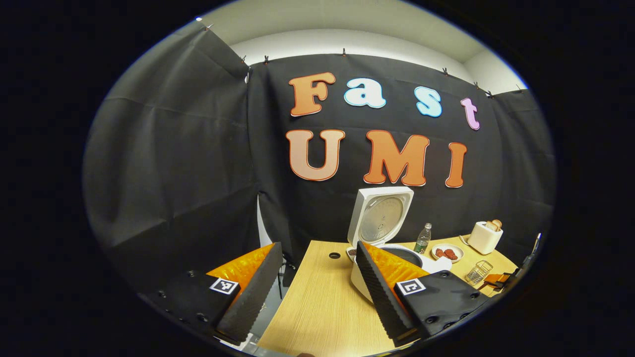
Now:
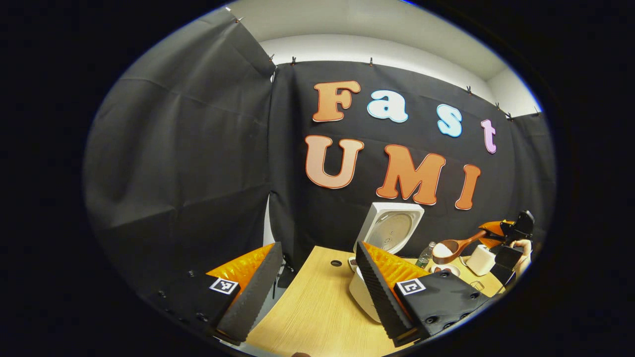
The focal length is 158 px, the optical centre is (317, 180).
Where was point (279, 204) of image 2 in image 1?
[269, 202]
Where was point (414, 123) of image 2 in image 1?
[393, 107]
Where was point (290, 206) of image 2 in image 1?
[281, 203]
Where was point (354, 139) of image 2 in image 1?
[335, 129]
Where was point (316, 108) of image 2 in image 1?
[293, 103]
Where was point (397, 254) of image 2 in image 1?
[393, 241]
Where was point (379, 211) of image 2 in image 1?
[366, 198]
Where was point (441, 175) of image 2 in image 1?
[426, 155]
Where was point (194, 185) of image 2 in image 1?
[182, 194]
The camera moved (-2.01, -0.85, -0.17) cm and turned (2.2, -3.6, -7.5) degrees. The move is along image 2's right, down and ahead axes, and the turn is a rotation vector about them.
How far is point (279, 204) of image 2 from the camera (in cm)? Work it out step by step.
Same point in image 1: (269, 202)
Lens distortion: small
With the camera's turn undone = (269, 202) rotated by (-2.2, 3.6, 7.5) degrees = (277, 202)
Parallax in x = 277 - 279 = -2 px, too small to triangulate
Depth by eye ≈ 102.0 cm
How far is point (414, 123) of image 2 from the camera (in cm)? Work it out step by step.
Same point in image 1: (393, 107)
Lens distortion: too large to triangulate
Depth by eye ≈ 71.8 cm
